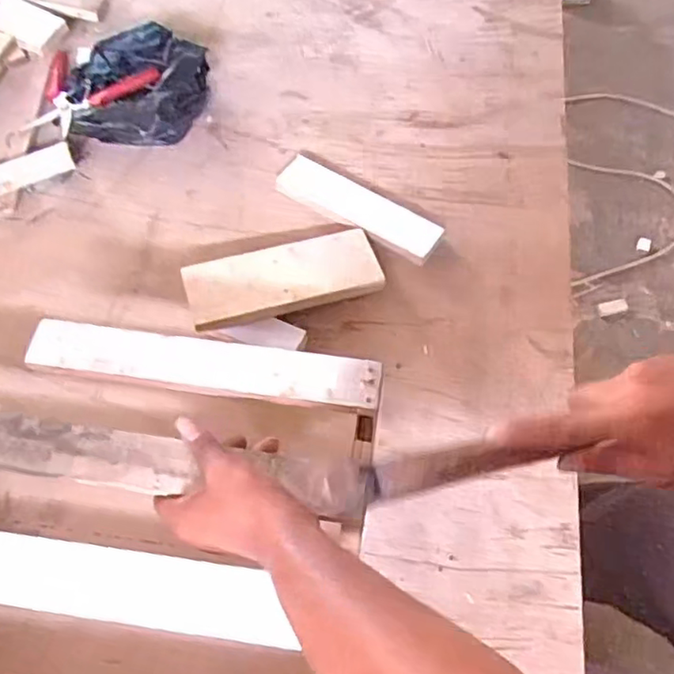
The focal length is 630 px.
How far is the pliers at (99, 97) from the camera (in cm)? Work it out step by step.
Opposite edges: (19, 133), (160, 73)
Actual span parallel to the image plane ≈ 19.6 cm
Span in the image = √((160 - 19)² + (133 - 73)²) = 153 px
Distance = focal length · actual span / span in the image = 630 · 19.6 / 153 = 80.7 cm
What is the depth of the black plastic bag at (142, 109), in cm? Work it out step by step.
Opposite edges: (66, 85), (208, 86)
Actual span parallel to the image plane ≈ 17.6 cm
Span in the image = √((208 - 66)² + (86 - 85)²) = 142 px
Distance = focal length · actual span / span in the image = 630 · 17.6 / 142 = 78.1 cm
